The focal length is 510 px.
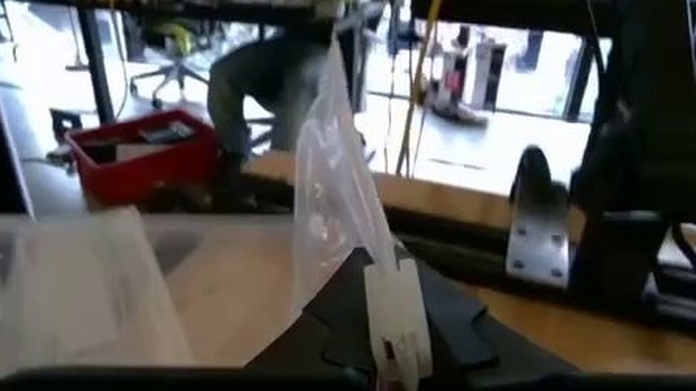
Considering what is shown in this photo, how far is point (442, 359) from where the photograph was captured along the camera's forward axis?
64mm

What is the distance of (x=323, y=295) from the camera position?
80 mm

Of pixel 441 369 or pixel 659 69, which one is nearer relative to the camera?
pixel 441 369

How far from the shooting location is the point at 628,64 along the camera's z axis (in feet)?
1.282

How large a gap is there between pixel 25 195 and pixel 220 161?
1.002 metres

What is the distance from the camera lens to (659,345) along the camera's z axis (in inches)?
15.69

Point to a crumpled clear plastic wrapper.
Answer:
(338,179)

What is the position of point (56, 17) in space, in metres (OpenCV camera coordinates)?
(-2.094, -1.274, 3.442)

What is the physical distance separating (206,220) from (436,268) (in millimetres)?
229

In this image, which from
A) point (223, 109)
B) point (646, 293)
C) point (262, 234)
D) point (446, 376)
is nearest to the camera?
point (446, 376)

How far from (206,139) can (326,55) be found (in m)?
0.673

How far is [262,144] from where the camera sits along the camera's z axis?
242.1 centimetres

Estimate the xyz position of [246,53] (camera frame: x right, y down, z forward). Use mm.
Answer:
(-458, -636, 2222)

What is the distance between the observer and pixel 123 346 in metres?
0.336

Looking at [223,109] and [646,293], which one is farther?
[223,109]

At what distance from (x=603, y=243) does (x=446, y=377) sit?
0.392m

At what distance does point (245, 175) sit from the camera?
0.574 metres

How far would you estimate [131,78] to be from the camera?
10.462 feet
